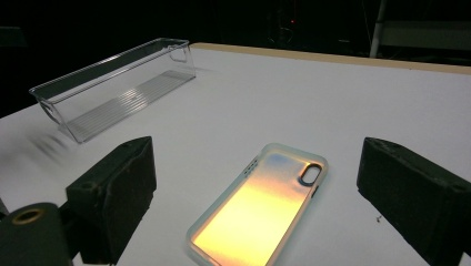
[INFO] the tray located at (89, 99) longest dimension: 10 in
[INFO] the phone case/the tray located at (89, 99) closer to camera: the phone case
